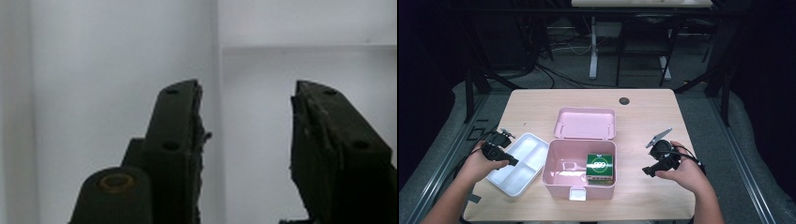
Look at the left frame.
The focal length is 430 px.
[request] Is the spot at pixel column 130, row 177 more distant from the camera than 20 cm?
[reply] No
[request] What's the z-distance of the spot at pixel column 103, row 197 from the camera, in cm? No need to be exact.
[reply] In this image, the depth of the spot at pixel column 103, row 197 is roughly 7 cm.
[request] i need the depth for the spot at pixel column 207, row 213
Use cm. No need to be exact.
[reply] The estimated depth of the spot at pixel column 207, row 213 from the camera is 18 cm.
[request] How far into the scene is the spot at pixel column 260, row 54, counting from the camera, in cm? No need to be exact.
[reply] Measured from the camera, the spot at pixel column 260, row 54 is 17 cm away.
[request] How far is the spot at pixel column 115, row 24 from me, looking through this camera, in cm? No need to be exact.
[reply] Measured from the camera, the spot at pixel column 115, row 24 is 17 cm away.
